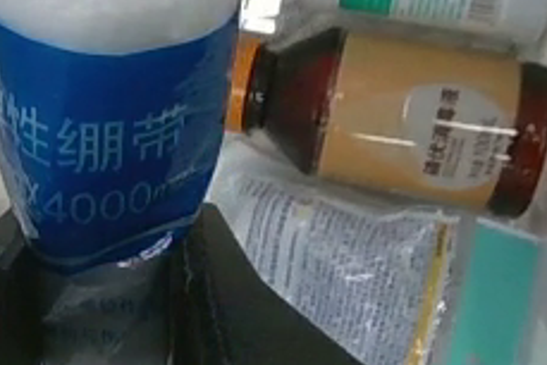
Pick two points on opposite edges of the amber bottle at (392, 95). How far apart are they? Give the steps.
Actual span: about 4.2 cm
Edges: (374, 190), (404, 40)
Span in the image = sqrt((404 - 374)^2 + (190 - 40)^2) = 153 px
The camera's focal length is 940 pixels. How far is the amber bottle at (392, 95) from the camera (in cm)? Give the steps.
Distance from the camera = focal length * actual span / span in the image = 940 * 4.2 / 153 = 25.8 cm
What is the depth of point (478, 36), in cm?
26.1
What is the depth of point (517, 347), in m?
0.248
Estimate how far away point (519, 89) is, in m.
0.250
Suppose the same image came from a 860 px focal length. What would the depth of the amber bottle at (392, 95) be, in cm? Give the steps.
Distance from the camera = focal length * actual span / span in the image = 860 * 4.2 / 153 = 23.6 cm
